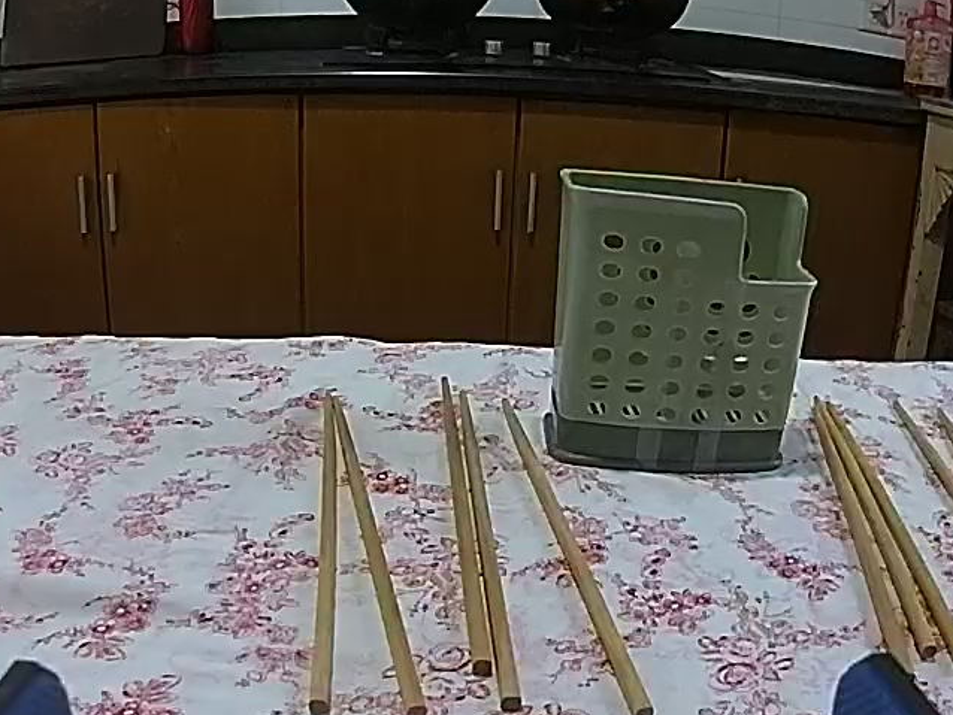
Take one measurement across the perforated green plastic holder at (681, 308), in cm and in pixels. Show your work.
True span ≈ 12.8 cm
Edge pixels: (557, 316), (802, 330)
Span in the image = sqrt((802 - 557)^2 + (330 - 316)^2) = 245 px
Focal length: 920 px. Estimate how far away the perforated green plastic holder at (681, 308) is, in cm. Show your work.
Depth = focal length * true span / span in the image = 920 * 12.8 / 245 = 48.1 cm
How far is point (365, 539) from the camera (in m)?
0.401
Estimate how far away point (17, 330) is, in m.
1.674
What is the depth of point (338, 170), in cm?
157.7
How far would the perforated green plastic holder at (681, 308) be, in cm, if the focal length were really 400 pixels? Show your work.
Depth = focal length * true span / span in the image = 400 * 12.8 / 245 = 20.9 cm
